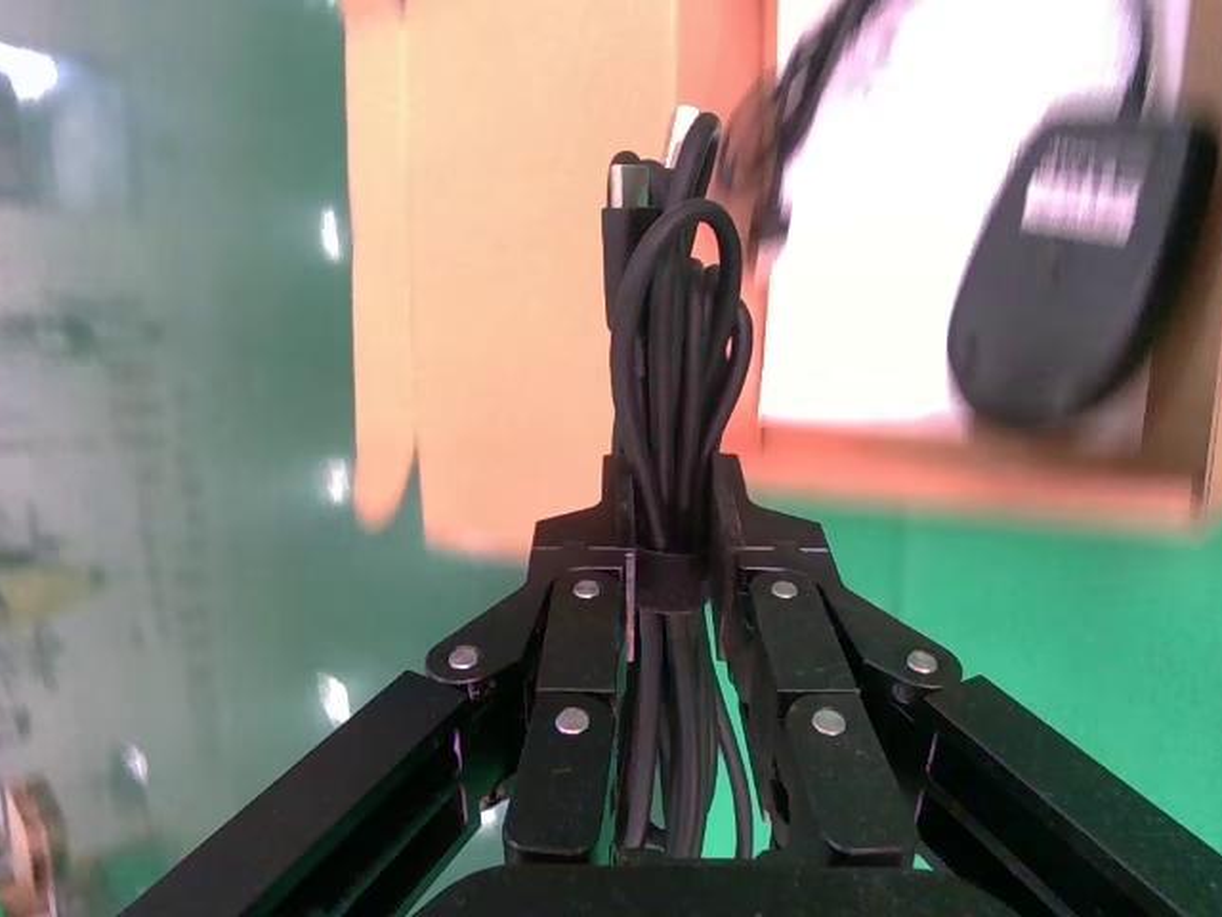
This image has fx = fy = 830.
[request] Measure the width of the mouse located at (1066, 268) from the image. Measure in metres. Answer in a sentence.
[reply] The mouse located at (1066, 268) measures 0.06 m across.
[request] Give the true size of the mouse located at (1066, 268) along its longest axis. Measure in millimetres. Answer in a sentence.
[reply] Physically, the mouse located at (1066, 268) is about 95 mm in length.
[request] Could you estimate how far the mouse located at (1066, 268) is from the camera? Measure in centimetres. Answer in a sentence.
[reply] The camera is separated from the mouse located at (1066, 268) by 24 cm.
